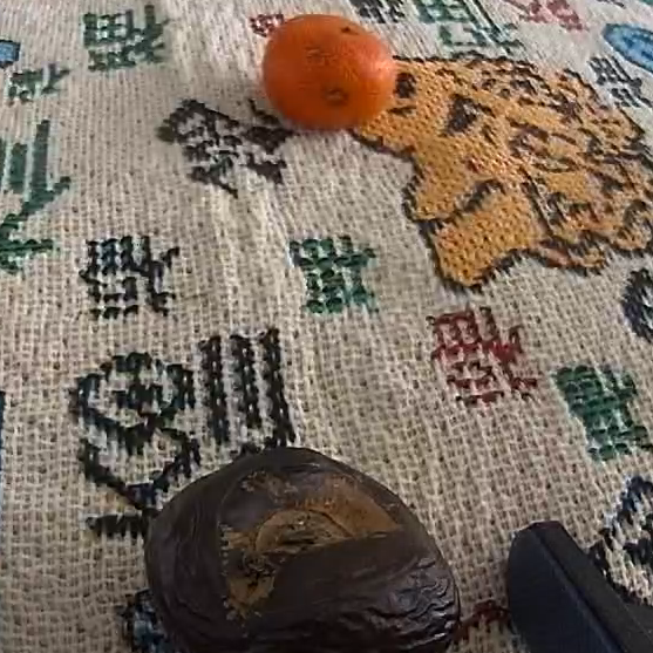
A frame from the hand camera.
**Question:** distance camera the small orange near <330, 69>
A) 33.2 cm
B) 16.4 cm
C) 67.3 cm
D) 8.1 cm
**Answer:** B

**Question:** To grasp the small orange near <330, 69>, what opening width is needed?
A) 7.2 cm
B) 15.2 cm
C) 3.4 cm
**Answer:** C

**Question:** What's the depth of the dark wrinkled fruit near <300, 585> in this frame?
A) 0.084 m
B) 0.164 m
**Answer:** A

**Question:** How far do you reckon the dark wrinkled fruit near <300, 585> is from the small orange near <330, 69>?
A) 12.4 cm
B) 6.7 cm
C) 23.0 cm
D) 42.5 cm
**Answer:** A

